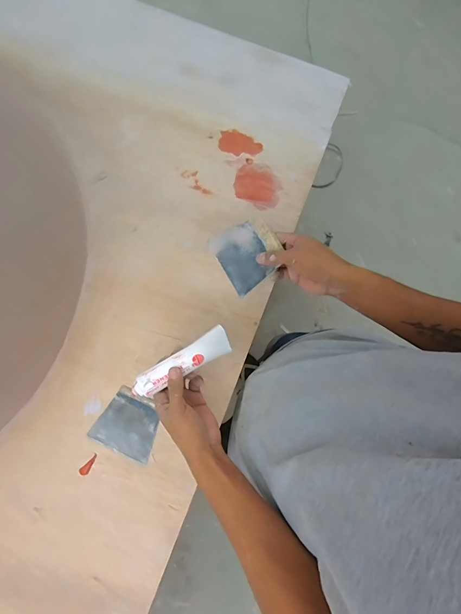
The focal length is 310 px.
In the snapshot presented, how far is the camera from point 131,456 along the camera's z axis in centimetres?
52.6

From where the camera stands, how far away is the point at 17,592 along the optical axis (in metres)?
0.489

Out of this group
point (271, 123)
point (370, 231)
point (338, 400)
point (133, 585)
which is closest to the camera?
point (338, 400)

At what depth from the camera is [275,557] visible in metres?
0.352

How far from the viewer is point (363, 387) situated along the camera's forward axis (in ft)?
1.033

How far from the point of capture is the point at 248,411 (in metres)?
0.499

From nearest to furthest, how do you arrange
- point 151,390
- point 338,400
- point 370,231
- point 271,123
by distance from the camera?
point 338,400, point 151,390, point 271,123, point 370,231

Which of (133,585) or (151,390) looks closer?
(151,390)

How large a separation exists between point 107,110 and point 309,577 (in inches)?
32.24

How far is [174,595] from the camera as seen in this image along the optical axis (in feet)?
4.004

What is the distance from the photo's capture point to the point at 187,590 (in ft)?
4.089

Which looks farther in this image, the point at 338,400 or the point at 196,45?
the point at 196,45

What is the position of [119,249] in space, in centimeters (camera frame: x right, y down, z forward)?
(-21.1, -11.0, 59.6)

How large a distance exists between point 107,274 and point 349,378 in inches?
17.91

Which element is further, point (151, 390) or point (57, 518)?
point (57, 518)

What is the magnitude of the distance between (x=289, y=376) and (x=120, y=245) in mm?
397

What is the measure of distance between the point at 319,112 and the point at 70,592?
0.974 metres

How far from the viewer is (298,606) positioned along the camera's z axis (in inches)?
12.36

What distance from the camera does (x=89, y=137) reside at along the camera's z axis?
62.4cm

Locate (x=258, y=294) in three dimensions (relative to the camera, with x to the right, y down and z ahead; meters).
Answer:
(0.053, -0.023, 0.586)

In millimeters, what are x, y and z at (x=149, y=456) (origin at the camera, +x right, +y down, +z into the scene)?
(-136, 253, 531)

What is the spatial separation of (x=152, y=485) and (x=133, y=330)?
26.3 cm

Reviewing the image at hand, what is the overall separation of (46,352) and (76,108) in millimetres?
486
